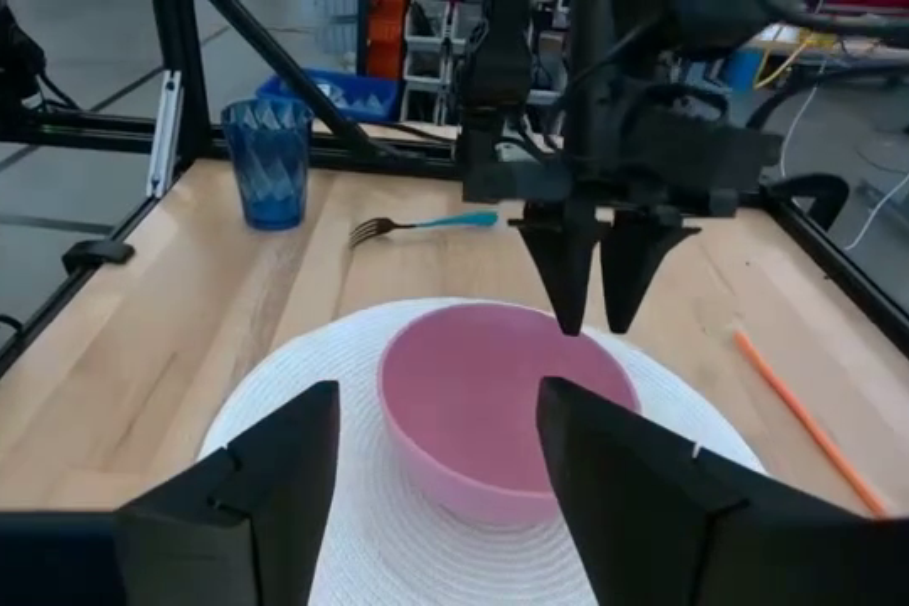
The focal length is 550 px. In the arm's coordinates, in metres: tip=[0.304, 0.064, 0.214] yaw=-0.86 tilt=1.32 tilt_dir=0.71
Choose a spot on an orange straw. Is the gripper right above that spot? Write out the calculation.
Orange straw: at (866, 494)
Where the gripper would land: below the image
Error right in the image ≈ 0.306 m
Error up in the image ≈ 0.138 m
Image right, in the arm's axes = (cos(yaw), sin(yaw)) = (cos(-0.86), sin(-0.86)) = (0.652, -0.758)
Image up, in the arm's axes = (-sin(yaw), cos(yaw)) = (0.758, 0.652)
Move = error right × image right + error up × image up = 0.306 × (0.652, -0.758) + 0.138 × (0.758, 0.652) = (0.304, -0.142) m
Target = tip + move = (0.304, 0.064) + (0.304, -0.142) = (0.608, -0.078) m
Length of the move = √(0.304² + (-0.142)²) = 0.336 m
Lined up (within 0.02 m)? 0.336 ≥ 0.02, so no
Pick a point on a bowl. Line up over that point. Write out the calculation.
Bowl: at (470, 359)
Where the gripper would land: below the image
Error right in the image ≈ 0.048 m
Error up in the image ≈ 0.194 m
Image right, in the arm's axes = (cos(yaw), sin(yaw)) = (cos(-0.86), sin(-0.86)) = (0.652, -0.758)
Image up, in the arm's axes = (-sin(yaw), cos(yaw)) = (0.758, 0.652)
Move = error right × image right + error up × image up = 0.048 × (0.652, -0.758) + 0.194 × (0.758, 0.652) = (0.178, 0.090) m
Target = tip + move = (0.304, 0.064) + (0.178, 0.090) = (0.482, 0.154) m
Length of the move = √(0.178² + 0.090²) = 0.199 m
Lined up already (within 0.02 m)? 0.199 ≥ 0.02, so no
